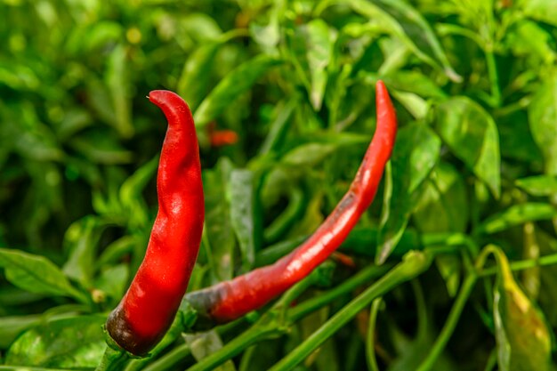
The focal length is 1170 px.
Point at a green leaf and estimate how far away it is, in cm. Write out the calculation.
Pixel: (404, 182)
Edges: (379, 262), (423, 125)
Apparent size = sqrt((423 - 379)^2 + (262 - 125)^2) = 144 px
True size ≈ 5.8 cm
Distance = focal length * true size / apparent size = 1170 * 5.8 / 144 = 47.1 cm
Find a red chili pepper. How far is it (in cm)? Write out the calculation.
Pixel: (165, 236)
Edges: (141, 353), (186, 104)
Apparent size = sqrt((186 - 141)^2 + (353 - 104)^2) = 253 px
True size ≈ 8.5 cm
Distance = focal length * true size / apparent size = 1170 * 8.5 / 253 = 39.3 cm
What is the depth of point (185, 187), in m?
0.389
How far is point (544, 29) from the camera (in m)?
0.496
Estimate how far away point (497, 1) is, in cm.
51.4
